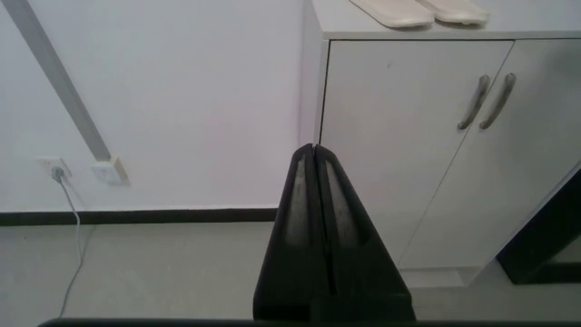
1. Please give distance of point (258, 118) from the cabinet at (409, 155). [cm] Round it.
Around 35 cm, point to point.
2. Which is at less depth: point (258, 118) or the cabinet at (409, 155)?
The cabinet at (409, 155) is in front.
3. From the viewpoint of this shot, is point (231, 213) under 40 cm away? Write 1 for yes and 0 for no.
0
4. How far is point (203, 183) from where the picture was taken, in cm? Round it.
Estimated at 81 cm.
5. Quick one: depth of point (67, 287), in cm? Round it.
Approximately 77 cm.
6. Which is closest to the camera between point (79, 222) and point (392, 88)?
That would be point (392, 88).
